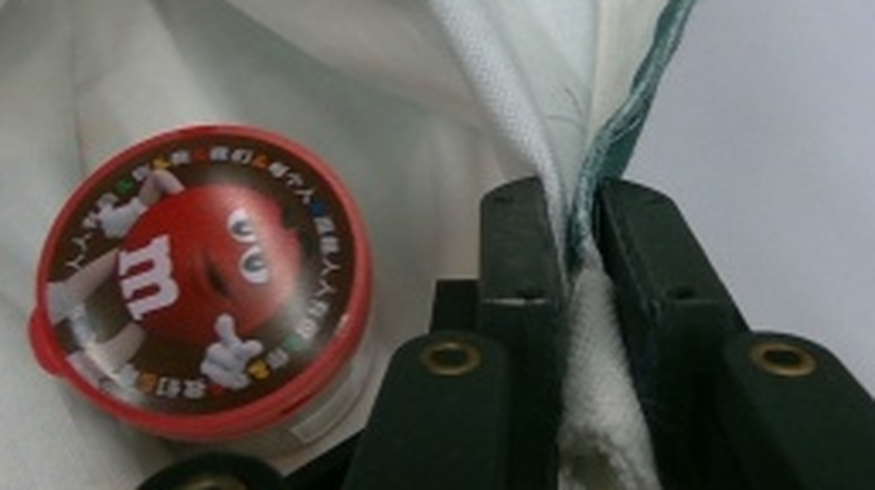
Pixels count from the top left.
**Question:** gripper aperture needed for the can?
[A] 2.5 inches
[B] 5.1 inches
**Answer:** A

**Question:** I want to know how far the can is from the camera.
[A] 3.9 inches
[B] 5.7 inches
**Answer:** B

